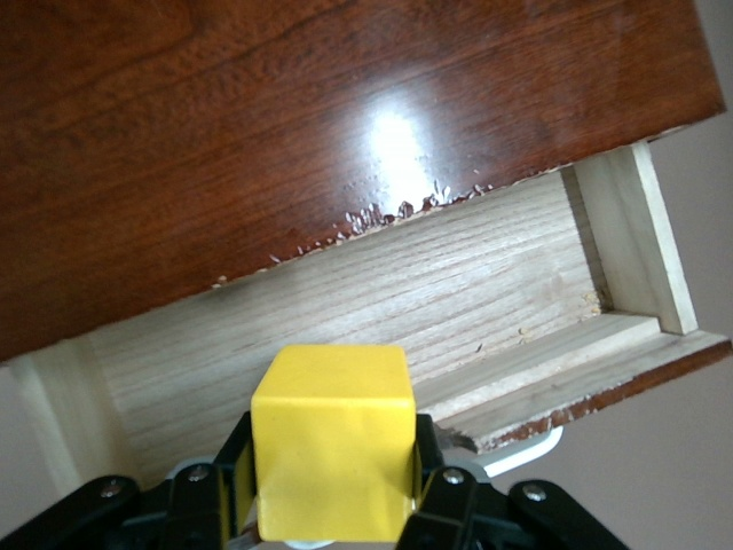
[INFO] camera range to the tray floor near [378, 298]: 0.265 metres
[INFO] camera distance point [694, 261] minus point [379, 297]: 0.163 metres
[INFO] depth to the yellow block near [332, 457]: 0.135 metres
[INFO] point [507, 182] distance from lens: 0.184 metres
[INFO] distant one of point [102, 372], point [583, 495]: Point [583, 495]
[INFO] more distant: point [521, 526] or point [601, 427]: Point [601, 427]
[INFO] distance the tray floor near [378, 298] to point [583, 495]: 0.311 metres
